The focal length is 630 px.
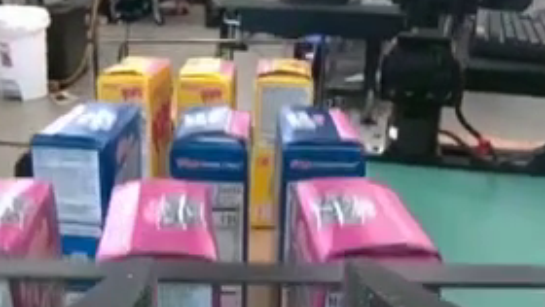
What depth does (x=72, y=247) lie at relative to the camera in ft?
1.110

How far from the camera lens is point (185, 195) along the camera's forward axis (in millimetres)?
252

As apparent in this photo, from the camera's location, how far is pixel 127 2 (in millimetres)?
5197

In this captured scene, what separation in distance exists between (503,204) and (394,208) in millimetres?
472

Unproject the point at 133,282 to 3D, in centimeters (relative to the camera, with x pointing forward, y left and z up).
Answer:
(9.1, 2.1, -1.9)

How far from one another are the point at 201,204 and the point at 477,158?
593 mm

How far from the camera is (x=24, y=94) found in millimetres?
4235

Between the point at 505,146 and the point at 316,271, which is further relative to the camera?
the point at 505,146

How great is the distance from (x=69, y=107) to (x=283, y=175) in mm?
3989

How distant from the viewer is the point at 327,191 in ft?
0.859

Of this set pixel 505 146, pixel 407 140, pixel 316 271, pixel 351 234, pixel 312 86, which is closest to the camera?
pixel 316 271

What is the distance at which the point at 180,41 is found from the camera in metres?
4.726

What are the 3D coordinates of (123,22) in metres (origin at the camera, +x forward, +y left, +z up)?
(5.222, 1.256, 1.101)

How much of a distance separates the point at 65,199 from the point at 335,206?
15.9cm

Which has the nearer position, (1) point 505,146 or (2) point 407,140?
(2) point 407,140

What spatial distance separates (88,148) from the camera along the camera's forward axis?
1.054ft

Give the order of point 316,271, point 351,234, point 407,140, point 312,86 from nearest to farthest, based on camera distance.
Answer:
point 316,271 < point 351,234 < point 312,86 < point 407,140

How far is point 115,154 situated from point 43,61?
13.981 feet

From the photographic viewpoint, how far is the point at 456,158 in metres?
0.781

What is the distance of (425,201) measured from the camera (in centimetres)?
67.2

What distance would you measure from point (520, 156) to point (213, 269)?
26.77 inches

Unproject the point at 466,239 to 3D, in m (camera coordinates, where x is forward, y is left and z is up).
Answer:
(0.594, -0.173, -0.079)

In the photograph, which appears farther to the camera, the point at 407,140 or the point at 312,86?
the point at 407,140
